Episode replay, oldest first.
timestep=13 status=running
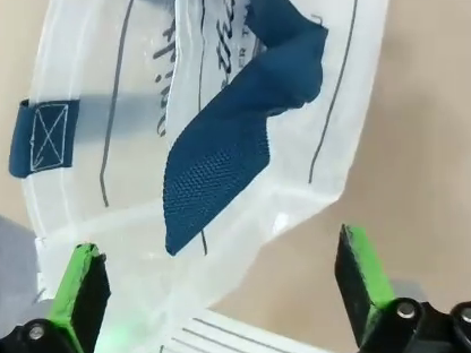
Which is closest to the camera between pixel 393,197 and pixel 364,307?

pixel 364,307

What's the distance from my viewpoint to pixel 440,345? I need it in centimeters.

8.8cm

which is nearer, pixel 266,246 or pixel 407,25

pixel 407,25

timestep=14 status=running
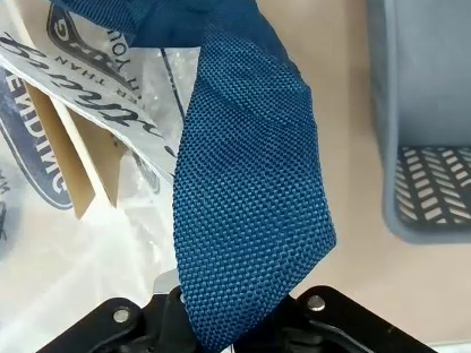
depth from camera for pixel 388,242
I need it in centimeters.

36.4cm

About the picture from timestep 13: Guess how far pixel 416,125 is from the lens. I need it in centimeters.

37.0cm

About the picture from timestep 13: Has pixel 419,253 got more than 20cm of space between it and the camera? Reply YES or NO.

YES

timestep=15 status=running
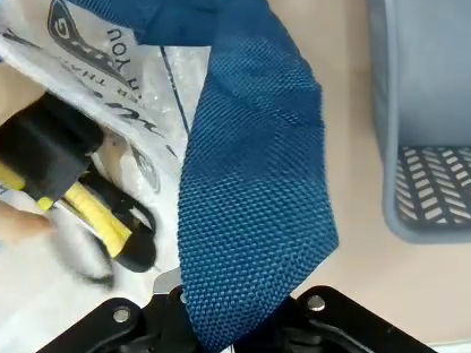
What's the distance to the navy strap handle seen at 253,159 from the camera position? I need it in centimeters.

11.9cm

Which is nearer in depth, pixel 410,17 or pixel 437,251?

pixel 410,17

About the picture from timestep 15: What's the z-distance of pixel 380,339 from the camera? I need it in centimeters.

9.2cm

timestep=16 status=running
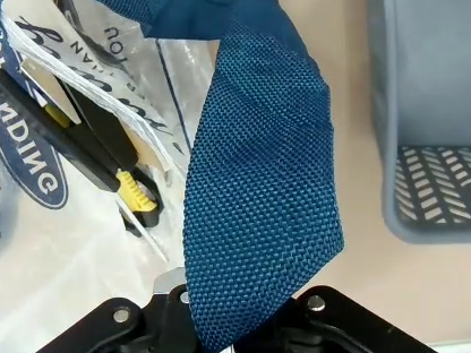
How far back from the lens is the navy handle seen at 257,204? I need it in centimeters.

10.7cm

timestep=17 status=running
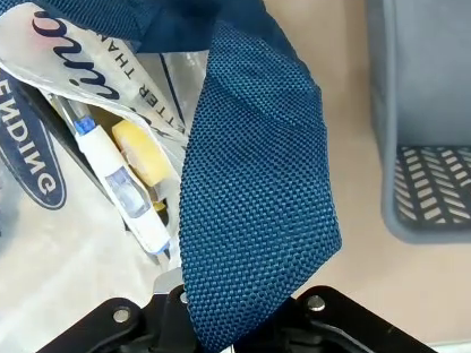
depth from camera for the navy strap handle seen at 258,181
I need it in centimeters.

10.7cm

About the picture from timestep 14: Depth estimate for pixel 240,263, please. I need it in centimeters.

10.4cm

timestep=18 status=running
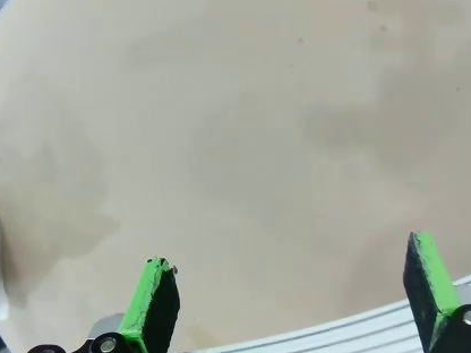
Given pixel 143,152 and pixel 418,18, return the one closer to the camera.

pixel 418,18

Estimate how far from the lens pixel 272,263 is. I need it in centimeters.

46.0cm

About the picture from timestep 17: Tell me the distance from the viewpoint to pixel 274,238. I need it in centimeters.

10.2cm

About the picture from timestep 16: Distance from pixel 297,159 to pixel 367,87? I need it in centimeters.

23.8cm

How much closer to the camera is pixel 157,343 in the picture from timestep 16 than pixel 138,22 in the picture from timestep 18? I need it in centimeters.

33.8cm

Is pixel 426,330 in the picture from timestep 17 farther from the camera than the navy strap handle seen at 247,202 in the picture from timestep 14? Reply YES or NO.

YES

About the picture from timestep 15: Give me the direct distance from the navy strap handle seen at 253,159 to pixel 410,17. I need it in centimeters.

24.3cm

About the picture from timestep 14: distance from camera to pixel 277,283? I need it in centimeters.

10.4cm

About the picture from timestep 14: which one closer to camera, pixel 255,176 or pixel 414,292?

pixel 255,176

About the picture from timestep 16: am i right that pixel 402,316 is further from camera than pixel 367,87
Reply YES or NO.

YES

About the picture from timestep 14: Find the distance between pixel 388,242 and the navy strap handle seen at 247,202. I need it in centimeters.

29.6cm

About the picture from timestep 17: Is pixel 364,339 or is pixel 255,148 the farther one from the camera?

pixel 255,148

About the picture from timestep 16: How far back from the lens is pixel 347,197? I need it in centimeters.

35.4cm

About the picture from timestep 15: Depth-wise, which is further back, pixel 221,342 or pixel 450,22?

pixel 450,22

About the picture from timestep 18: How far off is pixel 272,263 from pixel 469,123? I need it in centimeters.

26.8cm

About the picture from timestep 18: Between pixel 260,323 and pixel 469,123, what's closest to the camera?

pixel 469,123

